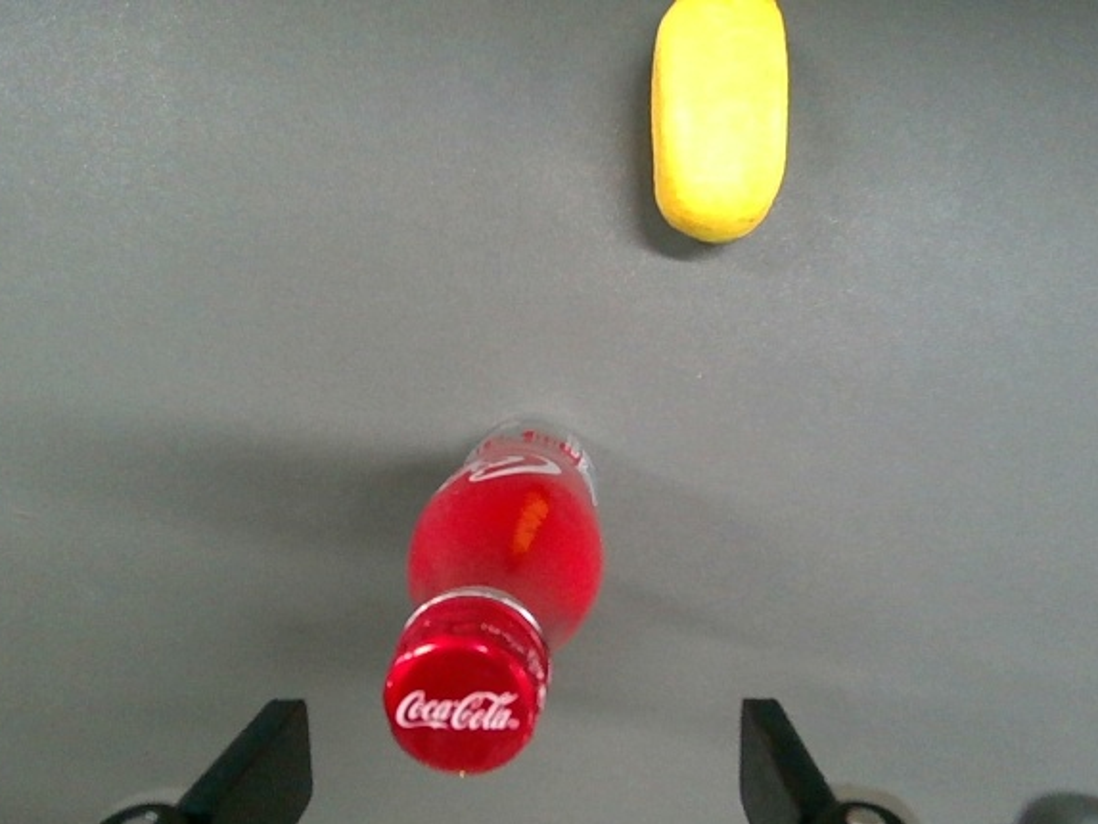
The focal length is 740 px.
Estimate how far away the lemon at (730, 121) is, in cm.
23.7
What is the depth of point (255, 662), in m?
0.314
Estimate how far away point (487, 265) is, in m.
0.285
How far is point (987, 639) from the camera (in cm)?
31.3
